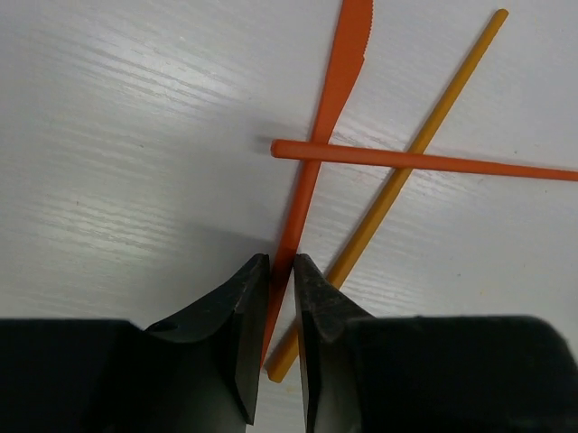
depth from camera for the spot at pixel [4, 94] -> roughly 11.9 cm
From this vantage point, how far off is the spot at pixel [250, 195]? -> roughly 14.5 cm
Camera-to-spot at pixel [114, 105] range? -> roughly 12.6 cm
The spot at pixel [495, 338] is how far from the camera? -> roughly 3.3 cm
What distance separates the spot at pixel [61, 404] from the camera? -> roughly 3.0 cm
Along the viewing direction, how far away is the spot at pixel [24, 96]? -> roughly 12.0 cm
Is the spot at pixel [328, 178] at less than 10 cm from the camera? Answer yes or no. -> no
